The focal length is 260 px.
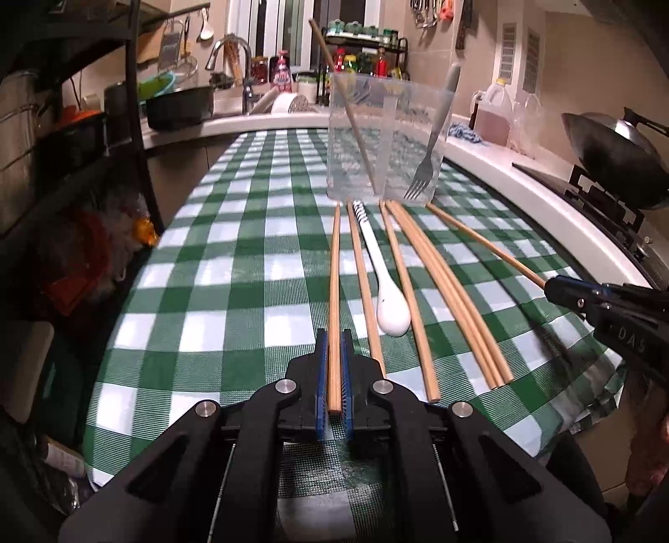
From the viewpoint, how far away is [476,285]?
7.81 inches

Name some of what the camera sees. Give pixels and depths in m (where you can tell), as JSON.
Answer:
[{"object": "sink tap", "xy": [247, 69], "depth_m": 0.789}, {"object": "grey fork", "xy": [431, 142], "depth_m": 0.264}, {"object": "dark wok", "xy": [611, 155]}, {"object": "white spoon", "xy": [387, 288], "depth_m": 0.175}, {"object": "green checked table", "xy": [234, 259], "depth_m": 0.205}, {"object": "clear tub", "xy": [385, 138]}]

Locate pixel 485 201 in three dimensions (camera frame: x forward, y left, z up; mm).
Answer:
(352, -241, 112)

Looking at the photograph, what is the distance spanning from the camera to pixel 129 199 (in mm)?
617

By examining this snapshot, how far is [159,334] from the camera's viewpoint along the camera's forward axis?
0.461 feet

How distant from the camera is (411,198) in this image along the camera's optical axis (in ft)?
1.005

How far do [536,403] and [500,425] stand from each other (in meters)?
0.038

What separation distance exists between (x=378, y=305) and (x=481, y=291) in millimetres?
99

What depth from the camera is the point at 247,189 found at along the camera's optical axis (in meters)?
0.316

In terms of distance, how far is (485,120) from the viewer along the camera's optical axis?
0.643 meters

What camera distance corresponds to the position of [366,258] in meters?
0.218

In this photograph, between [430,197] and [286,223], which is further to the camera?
[430,197]

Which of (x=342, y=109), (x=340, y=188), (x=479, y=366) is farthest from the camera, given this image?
(x=340, y=188)

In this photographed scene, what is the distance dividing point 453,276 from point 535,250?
6.60 inches

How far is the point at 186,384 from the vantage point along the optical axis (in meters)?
0.118

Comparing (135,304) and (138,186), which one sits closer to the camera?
(135,304)

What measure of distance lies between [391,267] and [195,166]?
2.408 ft

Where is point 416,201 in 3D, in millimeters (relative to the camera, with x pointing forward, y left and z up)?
(309, -104, 90)
